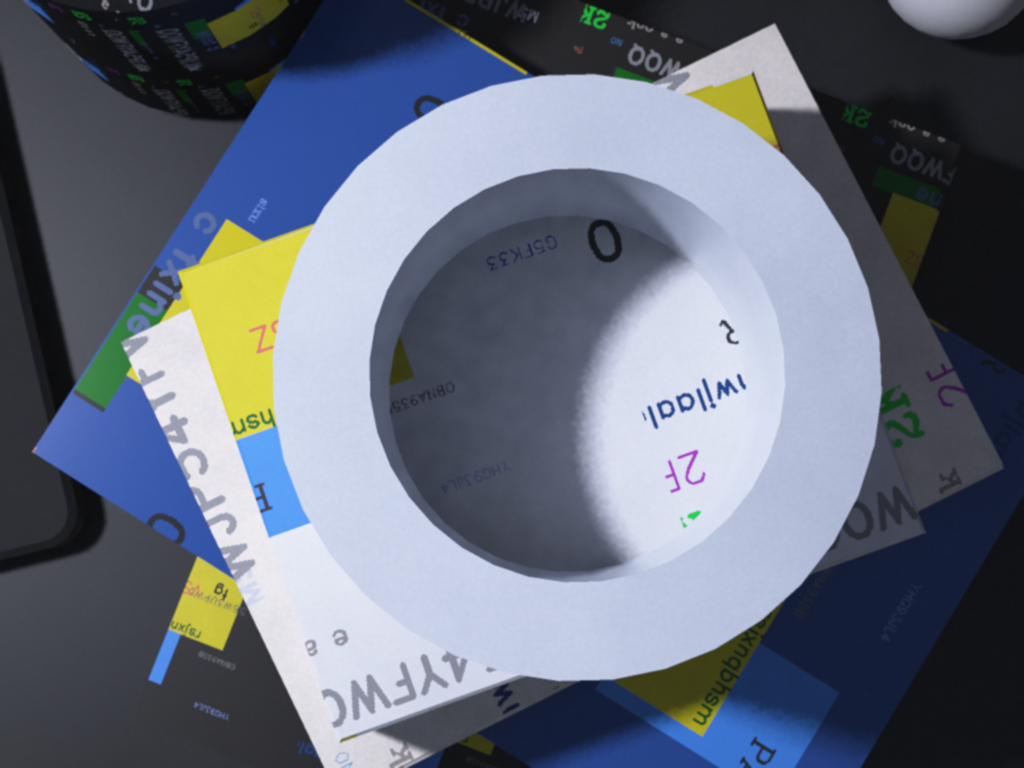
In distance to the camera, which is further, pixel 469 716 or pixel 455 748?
pixel 455 748

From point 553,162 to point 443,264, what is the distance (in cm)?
5.3

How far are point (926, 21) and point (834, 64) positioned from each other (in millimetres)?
32

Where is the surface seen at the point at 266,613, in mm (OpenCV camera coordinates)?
(-57, 53, 369)

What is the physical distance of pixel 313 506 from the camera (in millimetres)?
290

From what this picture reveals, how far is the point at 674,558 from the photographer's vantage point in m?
0.290

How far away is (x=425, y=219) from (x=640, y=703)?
14.5 cm

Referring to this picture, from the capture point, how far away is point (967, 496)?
0.385 m

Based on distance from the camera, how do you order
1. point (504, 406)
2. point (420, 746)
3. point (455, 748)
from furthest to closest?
point (455, 748), point (420, 746), point (504, 406)

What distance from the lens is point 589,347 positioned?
13.42 inches

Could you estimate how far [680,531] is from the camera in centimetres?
33.8

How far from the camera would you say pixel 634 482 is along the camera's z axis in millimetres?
339

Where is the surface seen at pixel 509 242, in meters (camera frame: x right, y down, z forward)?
(-0.001, -0.030, 0.343)

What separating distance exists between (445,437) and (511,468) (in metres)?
0.015

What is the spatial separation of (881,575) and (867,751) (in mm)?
42

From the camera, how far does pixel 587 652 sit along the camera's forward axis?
288 millimetres

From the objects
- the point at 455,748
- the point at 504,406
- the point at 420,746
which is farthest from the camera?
the point at 455,748

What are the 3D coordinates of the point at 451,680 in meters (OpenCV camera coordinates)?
(-0.013, 0.062, 0.335)

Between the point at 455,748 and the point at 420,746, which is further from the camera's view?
the point at 455,748

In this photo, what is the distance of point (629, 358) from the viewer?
0.341 metres

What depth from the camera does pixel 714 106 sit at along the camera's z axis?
34.5 cm

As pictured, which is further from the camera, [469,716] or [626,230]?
[469,716]

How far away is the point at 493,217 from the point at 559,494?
0.060 metres
